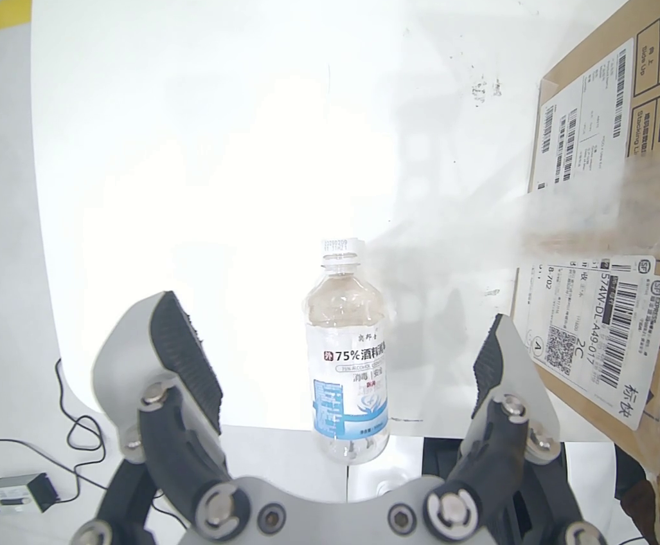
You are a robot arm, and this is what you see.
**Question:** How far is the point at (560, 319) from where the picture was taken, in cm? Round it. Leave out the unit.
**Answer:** 20

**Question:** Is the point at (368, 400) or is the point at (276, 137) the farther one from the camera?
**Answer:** point at (276, 137)

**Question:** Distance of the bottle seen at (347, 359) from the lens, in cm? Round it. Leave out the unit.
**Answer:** 21

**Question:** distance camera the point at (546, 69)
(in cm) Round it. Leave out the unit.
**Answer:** 25

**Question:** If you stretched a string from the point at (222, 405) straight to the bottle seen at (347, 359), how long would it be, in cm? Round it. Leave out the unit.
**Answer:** 17

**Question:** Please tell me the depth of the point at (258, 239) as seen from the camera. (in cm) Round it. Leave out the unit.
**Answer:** 28

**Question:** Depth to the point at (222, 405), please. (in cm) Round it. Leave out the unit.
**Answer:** 30

